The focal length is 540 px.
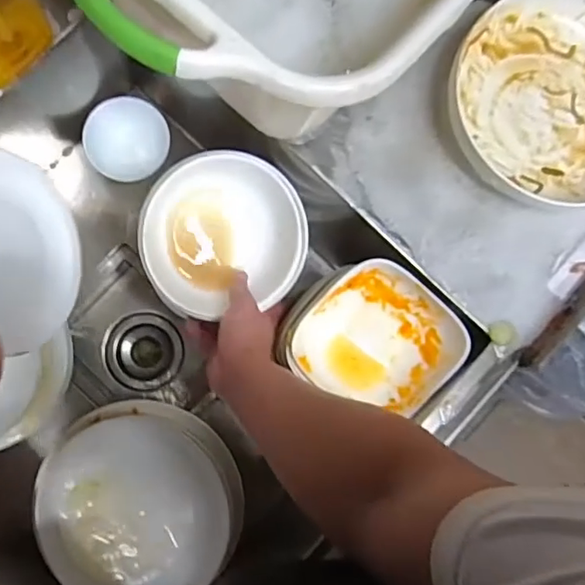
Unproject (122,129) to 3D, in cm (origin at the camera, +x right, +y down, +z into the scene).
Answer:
(-22.9, -21.3, 69.6)

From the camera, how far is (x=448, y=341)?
0.594 metres

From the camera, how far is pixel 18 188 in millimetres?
510

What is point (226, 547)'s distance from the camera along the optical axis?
0.594 m

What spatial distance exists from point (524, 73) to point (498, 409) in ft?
3.399

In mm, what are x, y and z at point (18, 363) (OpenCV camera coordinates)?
(-295, 77, 539)

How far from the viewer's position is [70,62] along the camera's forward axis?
62.5 centimetres

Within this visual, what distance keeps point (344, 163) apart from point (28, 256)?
34.2cm

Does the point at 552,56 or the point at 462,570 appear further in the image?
the point at 552,56

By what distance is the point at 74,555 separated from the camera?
1.972 ft

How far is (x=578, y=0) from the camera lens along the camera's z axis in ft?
2.050

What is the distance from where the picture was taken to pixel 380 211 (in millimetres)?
587

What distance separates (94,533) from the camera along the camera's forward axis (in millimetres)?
618

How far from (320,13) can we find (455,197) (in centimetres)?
23.0

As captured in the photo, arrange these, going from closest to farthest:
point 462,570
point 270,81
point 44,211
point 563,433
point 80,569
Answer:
1. point 462,570
2. point 270,81
3. point 44,211
4. point 80,569
5. point 563,433

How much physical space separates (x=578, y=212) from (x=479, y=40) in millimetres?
206

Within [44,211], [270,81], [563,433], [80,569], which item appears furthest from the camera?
[563,433]

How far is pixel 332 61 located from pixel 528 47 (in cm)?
26.7

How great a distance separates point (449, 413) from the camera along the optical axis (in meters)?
0.564

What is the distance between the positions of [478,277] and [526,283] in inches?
1.90

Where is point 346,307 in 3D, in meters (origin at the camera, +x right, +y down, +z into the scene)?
(0.054, 0.018, 0.614)

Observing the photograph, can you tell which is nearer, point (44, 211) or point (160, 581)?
point (44, 211)

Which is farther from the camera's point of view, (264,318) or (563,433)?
(563,433)
